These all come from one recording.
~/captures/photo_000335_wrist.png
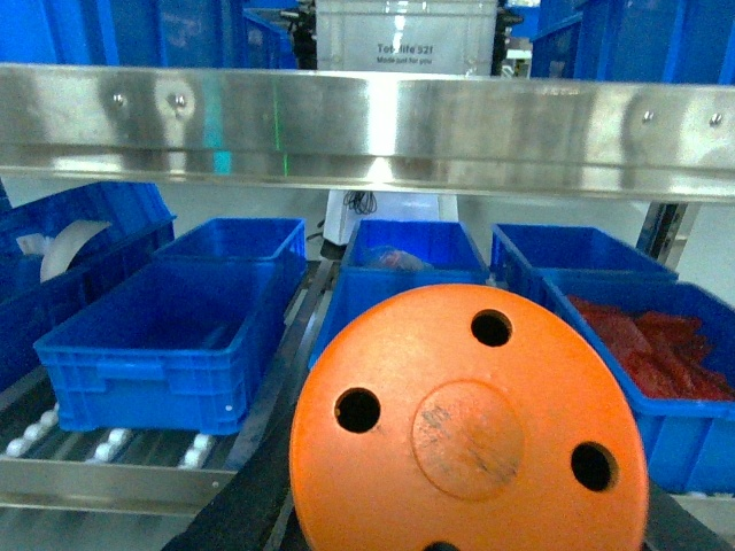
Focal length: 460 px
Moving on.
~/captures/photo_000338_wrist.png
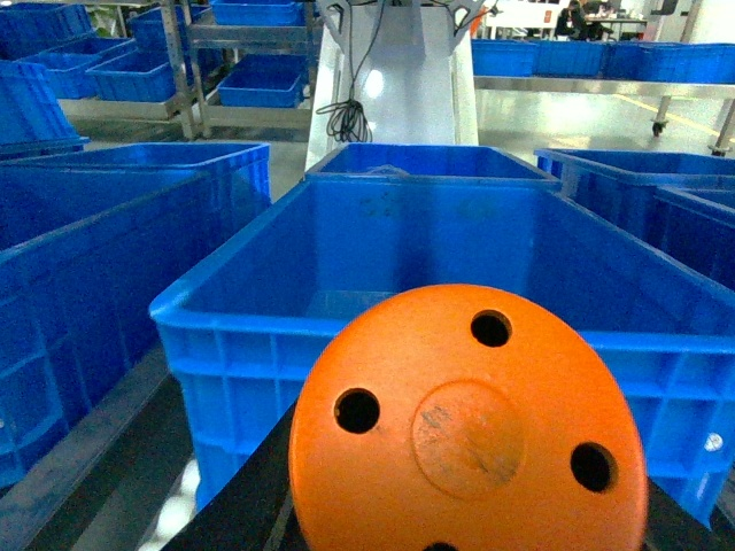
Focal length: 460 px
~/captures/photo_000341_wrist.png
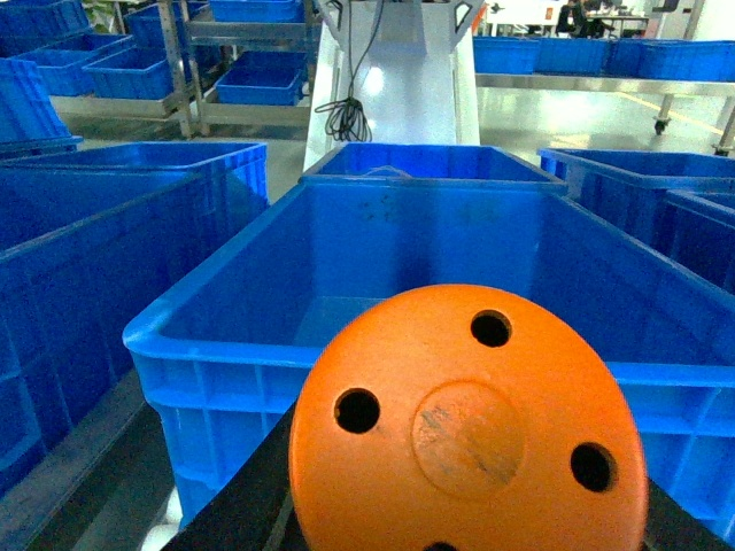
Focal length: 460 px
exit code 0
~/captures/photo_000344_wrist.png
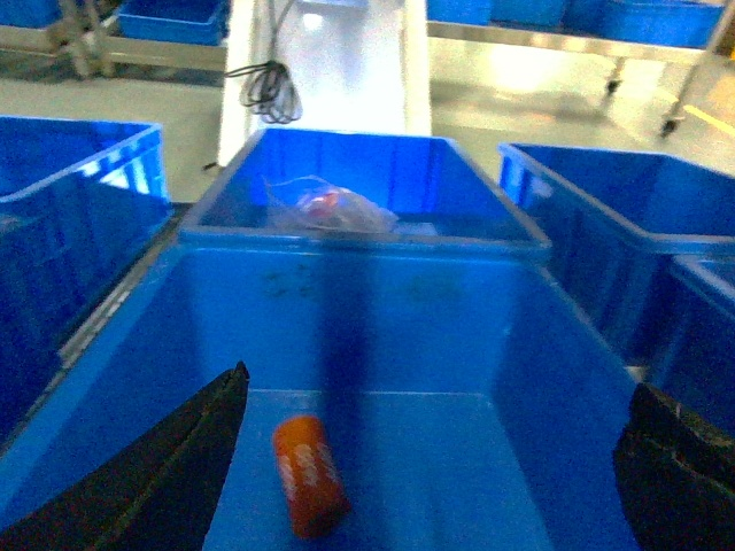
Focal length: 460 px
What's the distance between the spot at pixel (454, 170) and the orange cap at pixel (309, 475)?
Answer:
Approx. 56.0 cm.
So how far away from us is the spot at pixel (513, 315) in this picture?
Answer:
Approx. 43.0 cm.
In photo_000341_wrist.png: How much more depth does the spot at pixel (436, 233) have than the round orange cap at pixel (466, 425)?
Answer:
Approx. 52.6 cm.
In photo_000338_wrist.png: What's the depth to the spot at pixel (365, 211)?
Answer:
Approx. 61.1 cm.
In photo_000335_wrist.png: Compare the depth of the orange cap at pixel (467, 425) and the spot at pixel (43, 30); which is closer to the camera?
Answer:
The orange cap at pixel (467, 425).
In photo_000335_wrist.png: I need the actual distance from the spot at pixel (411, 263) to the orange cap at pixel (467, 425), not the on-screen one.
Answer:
Approx. 124.6 cm.
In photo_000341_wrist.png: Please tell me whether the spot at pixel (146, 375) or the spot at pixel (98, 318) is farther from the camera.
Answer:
The spot at pixel (98, 318).
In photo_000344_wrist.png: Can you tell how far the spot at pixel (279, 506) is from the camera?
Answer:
Approx. 36.0 cm.
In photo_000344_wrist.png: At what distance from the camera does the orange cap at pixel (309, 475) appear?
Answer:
Approx. 33.3 cm.
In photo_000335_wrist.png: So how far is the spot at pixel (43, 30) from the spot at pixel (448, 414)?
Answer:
Approx. 50.9 cm.
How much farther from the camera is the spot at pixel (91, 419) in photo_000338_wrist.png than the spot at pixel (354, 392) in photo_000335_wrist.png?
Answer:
29.3 cm.
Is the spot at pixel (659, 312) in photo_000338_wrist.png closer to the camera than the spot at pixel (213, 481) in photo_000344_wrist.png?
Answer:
No.
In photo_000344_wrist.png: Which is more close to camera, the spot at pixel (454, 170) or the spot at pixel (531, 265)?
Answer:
The spot at pixel (531, 265).
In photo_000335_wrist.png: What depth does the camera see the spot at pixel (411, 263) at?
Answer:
Approx. 131.0 cm.
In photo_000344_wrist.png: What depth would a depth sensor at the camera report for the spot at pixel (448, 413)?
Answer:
Approx. 45.4 cm.
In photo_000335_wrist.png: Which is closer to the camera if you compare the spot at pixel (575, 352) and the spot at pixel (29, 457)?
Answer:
The spot at pixel (575, 352).
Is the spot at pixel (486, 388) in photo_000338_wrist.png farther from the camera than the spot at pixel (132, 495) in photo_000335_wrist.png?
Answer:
No.
